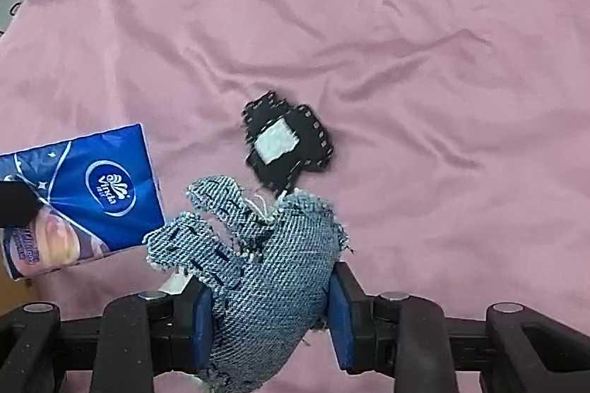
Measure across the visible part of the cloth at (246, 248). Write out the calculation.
Real size ≈ 4.8 cm
Edge pixels: (214, 176), (293, 350)
Size in the image = √((293 - 214)² + (350 - 176)²) = 191 px
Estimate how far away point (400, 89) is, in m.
0.337
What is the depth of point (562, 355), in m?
0.075
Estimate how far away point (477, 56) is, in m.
0.328
